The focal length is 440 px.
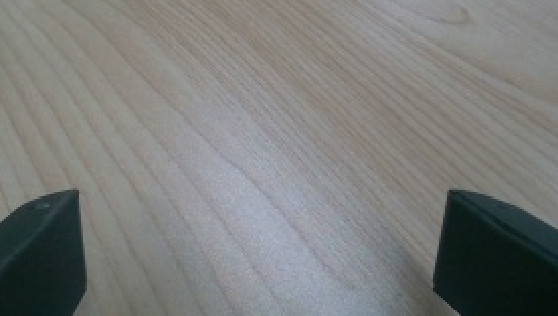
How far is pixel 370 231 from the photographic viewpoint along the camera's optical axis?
4.61 inches

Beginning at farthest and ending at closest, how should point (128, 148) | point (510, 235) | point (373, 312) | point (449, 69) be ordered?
point (449, 69) > point (128, 148) > point (373, 312) > point (510, 235)

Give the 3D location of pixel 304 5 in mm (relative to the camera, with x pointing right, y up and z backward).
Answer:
(8, 55, -165)

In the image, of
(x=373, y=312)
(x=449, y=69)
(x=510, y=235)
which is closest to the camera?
(x=510, y=235)

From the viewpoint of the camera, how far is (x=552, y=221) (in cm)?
12.2

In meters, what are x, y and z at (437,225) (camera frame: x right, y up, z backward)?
(0.041, -0.018, -0.119)

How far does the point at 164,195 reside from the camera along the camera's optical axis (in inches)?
4.74

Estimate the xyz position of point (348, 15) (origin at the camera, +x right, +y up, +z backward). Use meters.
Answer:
(0.024, 0.050, -0.162)

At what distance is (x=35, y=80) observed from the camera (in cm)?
14.2

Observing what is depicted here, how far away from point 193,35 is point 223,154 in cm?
5.2

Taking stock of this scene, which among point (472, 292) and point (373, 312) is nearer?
point (472, 292)

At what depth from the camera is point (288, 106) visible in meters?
0.139

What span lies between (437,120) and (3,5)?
6.43 inches

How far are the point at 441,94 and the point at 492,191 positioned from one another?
3.5 centimetres

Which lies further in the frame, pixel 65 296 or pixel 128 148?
pixel 128 148

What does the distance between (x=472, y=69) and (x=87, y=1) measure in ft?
0.455

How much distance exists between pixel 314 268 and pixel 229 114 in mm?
54

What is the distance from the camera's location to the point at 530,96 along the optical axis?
5.69 inches

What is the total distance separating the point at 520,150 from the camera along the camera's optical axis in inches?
5.25

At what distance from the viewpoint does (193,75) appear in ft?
0.474

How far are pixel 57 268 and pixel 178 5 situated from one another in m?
0.118

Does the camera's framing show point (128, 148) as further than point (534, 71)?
No

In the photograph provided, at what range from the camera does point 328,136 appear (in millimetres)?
133
